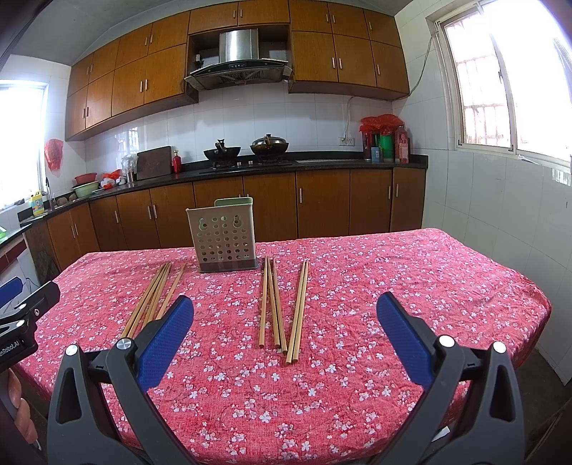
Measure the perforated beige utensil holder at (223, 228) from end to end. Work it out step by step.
Physical span: about 15.6 cm
Edge pixels: (218, 199), (224, 271)
Span in the image = sqrt((224 - 218)^2 + (271 - 199)^2) = 72 px
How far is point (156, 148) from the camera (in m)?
1.842
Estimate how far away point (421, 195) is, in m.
1.699
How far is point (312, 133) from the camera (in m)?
2.002
